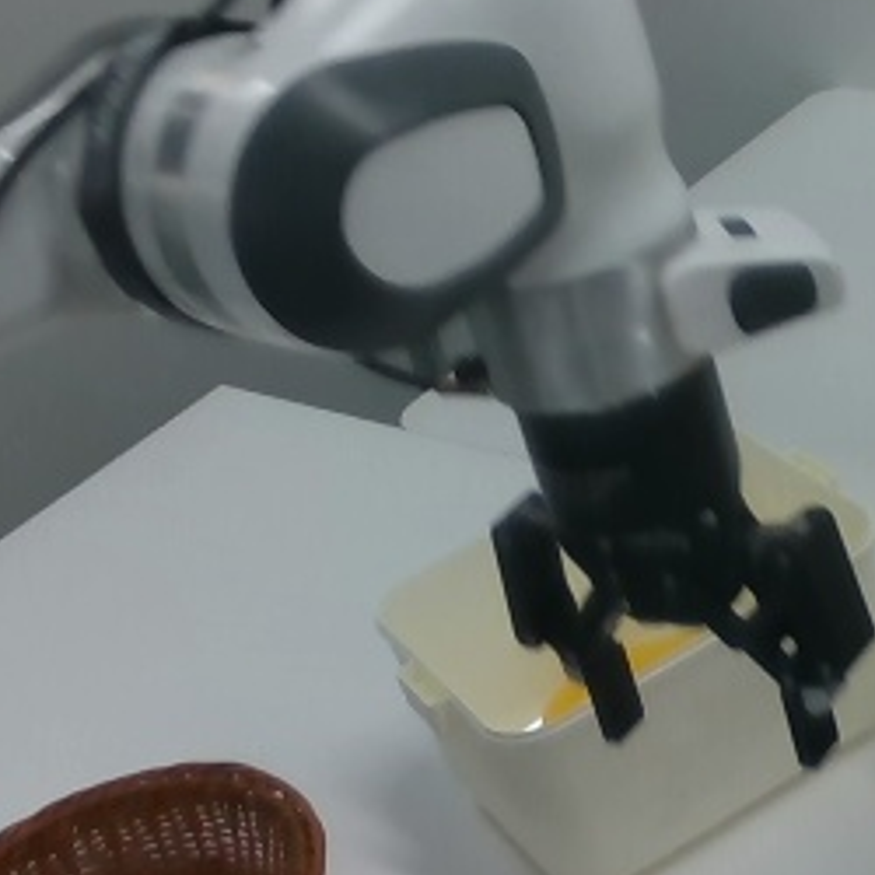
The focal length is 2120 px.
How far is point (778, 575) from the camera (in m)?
0.759
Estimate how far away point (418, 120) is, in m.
0.625
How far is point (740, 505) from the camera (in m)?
0.772
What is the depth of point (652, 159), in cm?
71.1
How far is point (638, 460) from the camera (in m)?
0.740
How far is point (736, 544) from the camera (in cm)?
76.7
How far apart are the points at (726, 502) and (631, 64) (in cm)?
16.3
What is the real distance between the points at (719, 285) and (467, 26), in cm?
12.8
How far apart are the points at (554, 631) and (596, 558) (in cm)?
5.4
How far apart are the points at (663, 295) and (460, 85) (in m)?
0.112
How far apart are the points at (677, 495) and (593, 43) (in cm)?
16.3
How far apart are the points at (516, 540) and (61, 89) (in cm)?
23.5
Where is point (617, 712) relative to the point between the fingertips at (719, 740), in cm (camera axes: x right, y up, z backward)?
-4.1, 1.0, -1.4
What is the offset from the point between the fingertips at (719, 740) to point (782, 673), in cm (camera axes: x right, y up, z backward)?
2.4, 3.1, 5.5
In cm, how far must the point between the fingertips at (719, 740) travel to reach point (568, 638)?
7.2
